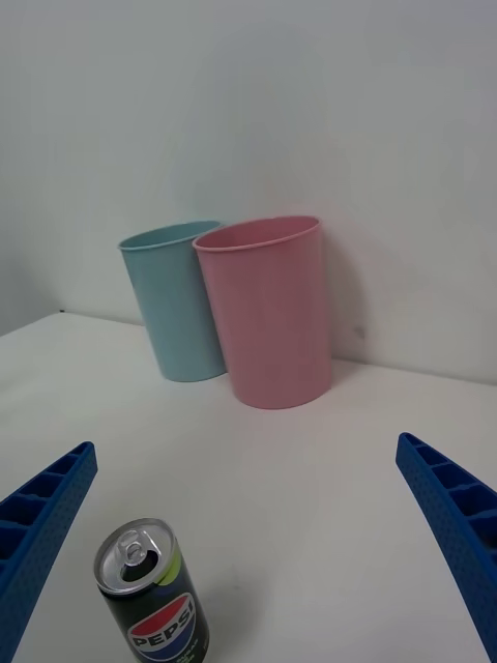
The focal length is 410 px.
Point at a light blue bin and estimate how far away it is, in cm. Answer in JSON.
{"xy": [166, 277], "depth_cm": 56.8}
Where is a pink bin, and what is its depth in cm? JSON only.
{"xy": [268, 295], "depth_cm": 47.2}
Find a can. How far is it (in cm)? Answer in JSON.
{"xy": [145, 578], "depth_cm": 23.8}
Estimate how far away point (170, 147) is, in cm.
65.4
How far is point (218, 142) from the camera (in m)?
0.595
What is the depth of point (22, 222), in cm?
106.1
